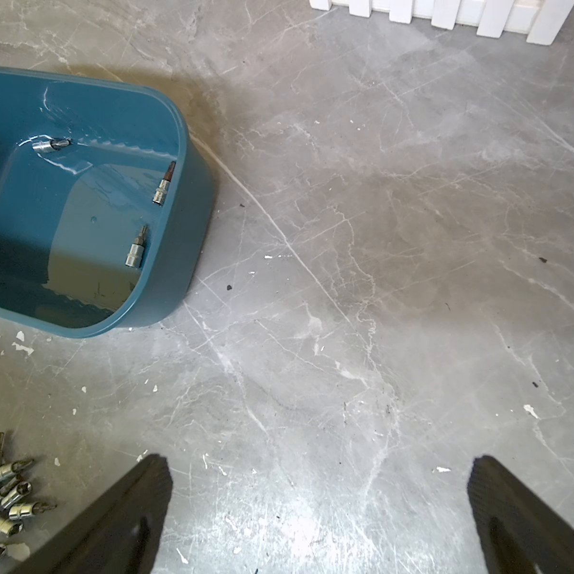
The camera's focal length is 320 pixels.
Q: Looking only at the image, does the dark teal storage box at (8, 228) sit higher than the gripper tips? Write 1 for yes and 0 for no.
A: 1
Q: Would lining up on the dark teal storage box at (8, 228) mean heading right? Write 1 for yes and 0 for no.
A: 0
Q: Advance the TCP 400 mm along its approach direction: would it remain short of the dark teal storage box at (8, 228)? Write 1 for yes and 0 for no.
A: 0
